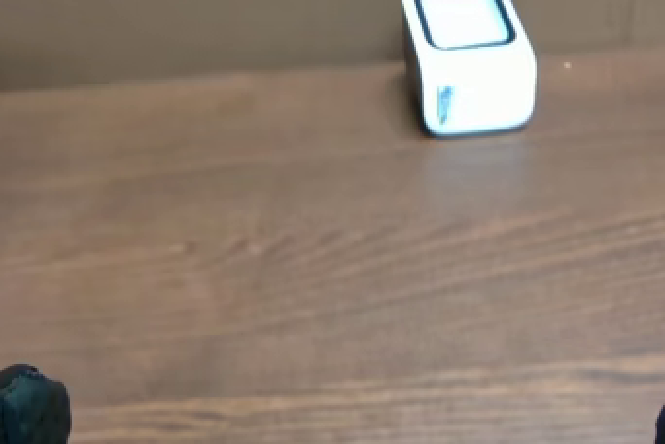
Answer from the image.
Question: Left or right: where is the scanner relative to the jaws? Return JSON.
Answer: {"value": "right"}

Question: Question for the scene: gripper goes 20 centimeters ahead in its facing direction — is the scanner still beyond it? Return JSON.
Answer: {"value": true}

